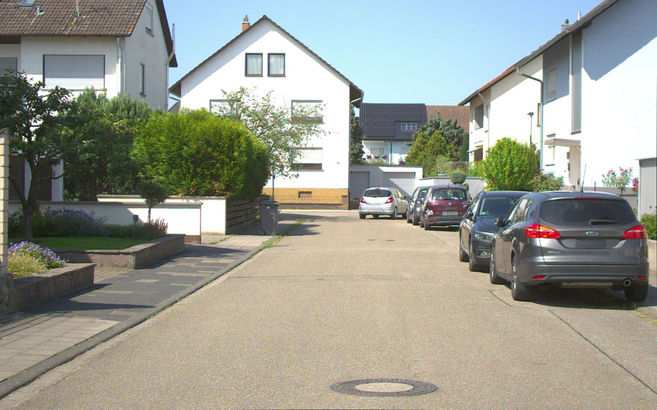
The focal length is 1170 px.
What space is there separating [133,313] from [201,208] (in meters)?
15.3

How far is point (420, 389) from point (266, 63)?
62.3 meters

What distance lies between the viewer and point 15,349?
10.7 m

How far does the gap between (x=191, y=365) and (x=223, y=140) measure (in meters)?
25.0

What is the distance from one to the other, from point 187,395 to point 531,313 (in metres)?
6.79

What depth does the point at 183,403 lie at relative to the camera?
331 inches

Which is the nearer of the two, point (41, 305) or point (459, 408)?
point (459, 408)

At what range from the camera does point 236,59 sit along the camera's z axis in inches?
2756

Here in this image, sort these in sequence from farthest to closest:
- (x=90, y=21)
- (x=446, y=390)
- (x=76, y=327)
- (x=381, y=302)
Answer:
(x=90, y=21) > (x=381, y=302) > (x=76, y=327) > (x=446, y=390)

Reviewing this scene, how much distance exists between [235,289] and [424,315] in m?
4.19

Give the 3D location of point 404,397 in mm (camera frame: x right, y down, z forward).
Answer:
(559, 1395, 8354)

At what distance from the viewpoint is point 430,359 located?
10332mm

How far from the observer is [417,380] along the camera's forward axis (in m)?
9.22

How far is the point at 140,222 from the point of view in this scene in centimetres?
2919

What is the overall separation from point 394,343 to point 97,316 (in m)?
3.96

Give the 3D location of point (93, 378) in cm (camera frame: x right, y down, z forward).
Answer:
(-188, 143, 948)

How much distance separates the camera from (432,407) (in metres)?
8.07

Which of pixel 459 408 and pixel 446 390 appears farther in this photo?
pixel 446 390

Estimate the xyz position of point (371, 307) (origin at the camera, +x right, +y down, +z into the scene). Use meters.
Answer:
(0.57, 1.33, 14.64)

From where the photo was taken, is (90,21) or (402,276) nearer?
(402,276)

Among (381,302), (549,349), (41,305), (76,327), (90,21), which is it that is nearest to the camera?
(549,349)

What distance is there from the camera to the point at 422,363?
1013 centimetres

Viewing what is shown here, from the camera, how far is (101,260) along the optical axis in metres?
20.5
